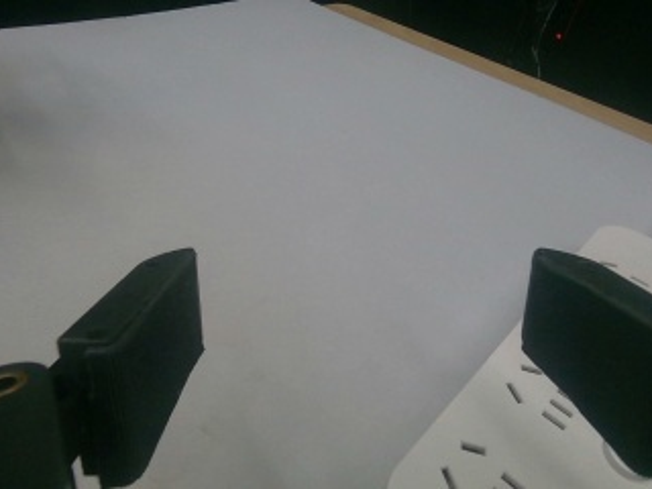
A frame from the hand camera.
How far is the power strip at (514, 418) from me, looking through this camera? The power strip at (514, 418) appears at a camera distance of 14.8 centimeters.
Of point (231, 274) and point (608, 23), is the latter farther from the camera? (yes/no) Yes.
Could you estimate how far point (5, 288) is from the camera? Point (5, 288) sits 20.2 centimeters from the camera.
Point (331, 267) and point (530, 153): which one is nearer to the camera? Measured from the camera, the closer of point (331, 267) and point (530, 153) is point (331, 267).
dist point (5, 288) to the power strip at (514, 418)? The distance from point (5, 288) to the power strip at (514, 418) is 22.3 centimeters.
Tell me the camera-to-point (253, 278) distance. The camera sees point (253, 278) at a depth of 22.4 centimeters.
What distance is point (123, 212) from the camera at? The depth of point (123, 212) is 25.1 centimeters.
